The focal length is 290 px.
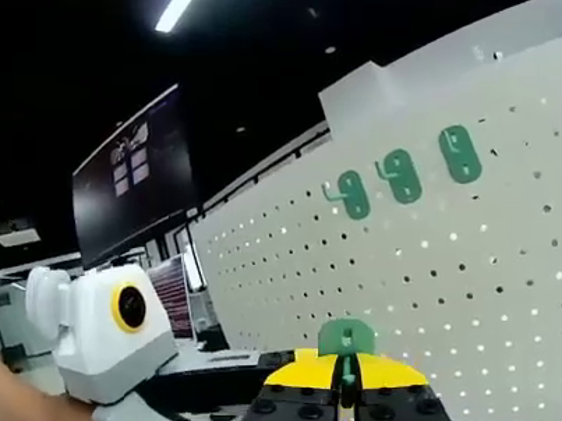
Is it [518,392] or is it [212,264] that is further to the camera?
[212,264]

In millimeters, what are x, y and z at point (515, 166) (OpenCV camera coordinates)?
(161, -33, 157)

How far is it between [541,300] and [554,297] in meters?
0.011

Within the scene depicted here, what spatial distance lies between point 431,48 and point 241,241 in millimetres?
2866

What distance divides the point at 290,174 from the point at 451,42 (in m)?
2.816

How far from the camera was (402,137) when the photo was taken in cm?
22.0

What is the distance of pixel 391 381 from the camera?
7.6cm

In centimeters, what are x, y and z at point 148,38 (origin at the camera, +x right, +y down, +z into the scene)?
(-116.9, -138.8, 196.4)

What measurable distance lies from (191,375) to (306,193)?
0.208 m

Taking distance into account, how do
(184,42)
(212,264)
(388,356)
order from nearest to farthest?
(388,356) < (212,264) < (184,42)

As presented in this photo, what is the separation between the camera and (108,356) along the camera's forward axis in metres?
0.116

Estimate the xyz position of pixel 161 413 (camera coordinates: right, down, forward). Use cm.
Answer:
(-6.5, 9.7, 11.2)

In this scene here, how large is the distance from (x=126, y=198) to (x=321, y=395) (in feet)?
2.682

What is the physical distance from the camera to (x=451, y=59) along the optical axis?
2139 millimetres

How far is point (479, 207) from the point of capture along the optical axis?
0.181m

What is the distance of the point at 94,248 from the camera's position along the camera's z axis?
81.9cm

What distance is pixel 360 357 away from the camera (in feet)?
0.323

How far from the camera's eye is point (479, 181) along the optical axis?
179 mm

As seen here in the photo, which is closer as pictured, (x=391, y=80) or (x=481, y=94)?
(x=481, y=94)

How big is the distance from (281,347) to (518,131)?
37.2 cm

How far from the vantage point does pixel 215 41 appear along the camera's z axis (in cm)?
229.7

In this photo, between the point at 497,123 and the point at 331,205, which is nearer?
the point at 497,123

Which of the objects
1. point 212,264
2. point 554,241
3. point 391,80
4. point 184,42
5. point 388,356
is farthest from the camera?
point 391,80
